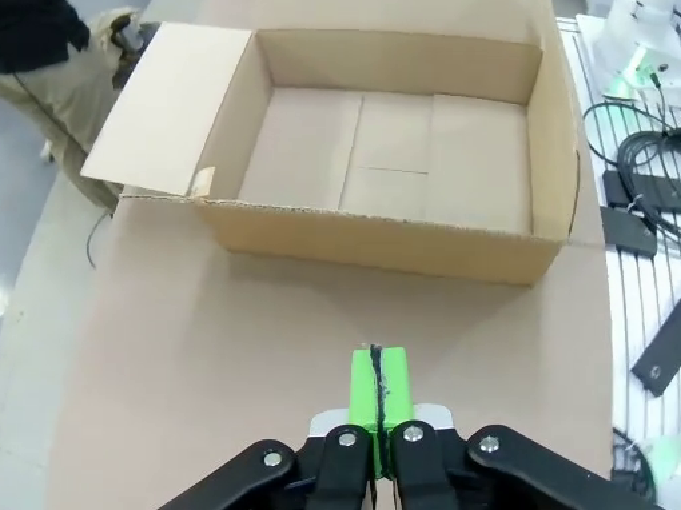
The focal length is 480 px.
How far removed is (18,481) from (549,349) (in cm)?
168.3

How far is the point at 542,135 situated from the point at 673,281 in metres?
0.363

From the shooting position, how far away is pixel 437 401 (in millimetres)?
452

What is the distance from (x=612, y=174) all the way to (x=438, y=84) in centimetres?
34.3

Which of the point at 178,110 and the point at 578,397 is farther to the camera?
the point at 178,110

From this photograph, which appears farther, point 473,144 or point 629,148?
point 629,148

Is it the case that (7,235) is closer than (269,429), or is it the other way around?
(269,429)

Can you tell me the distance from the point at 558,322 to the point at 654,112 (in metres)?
0.556

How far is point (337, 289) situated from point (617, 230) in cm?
44.9

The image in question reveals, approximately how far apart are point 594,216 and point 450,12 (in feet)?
0.950

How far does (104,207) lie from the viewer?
1.648 meters

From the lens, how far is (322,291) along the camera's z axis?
510 millimetres

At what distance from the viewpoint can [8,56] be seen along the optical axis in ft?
2.735

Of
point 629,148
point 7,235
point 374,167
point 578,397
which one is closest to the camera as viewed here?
point 578,397

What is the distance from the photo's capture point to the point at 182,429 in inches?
18.10

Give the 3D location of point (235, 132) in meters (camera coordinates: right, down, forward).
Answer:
(-0.121, -0.141, 0.539)

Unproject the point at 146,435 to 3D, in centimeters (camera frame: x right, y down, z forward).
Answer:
(-20.4, 19.2, 45.8)

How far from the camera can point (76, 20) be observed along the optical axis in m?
0.927

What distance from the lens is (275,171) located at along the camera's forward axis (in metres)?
0.580

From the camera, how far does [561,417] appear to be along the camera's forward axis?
43.0 centimetres

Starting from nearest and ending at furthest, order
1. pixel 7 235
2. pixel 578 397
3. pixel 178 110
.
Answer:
pixel 578 397 → pixel 178 110 → pixel 7 235

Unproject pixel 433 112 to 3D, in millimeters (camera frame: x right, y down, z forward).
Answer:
(120, -183, 597)

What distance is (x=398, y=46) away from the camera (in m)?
0.538
